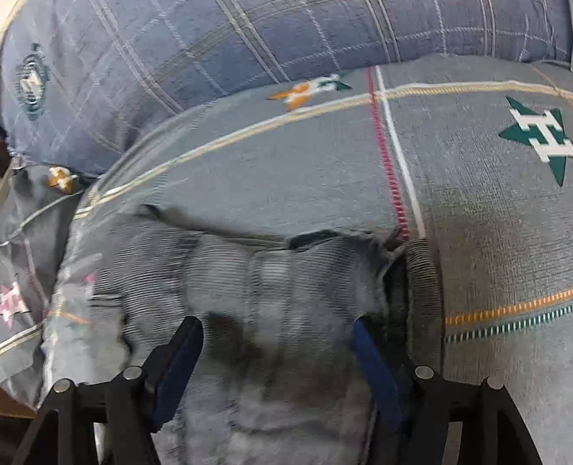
Going by depth from the camera, is the point at [104, 98] the nearer one relative to the point at [416, 208]? Format: JSON

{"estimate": false}

which is deeper the point at [180, 122] or the point at [476, 166]
Format: JSON

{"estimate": "point at [180, 122]"}

which one is more distant the point at [160, 242] or the point at [477, 339]
Format: JSON

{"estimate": "point at [160, 242]"}

What depth does the camera see the point at [171, 215] at, in centimeters? Roughly is fine. Format: JSON

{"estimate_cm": 22}

Q: distance between the point at [416, 208] and the point at [476, 166], in centimeters? Roughly is fine. Format: JSON

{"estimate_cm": 6}

Length of the straight line joining the point at [180, 122] and the point at [171, 215], in centimeters? Roughly is fine. Format: JSON

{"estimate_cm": 17}

In the actual world, the point at [104, 98] is how far from the point at [160, 242], in centimeters? Roughly is fine. Format: JSON

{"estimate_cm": 32}

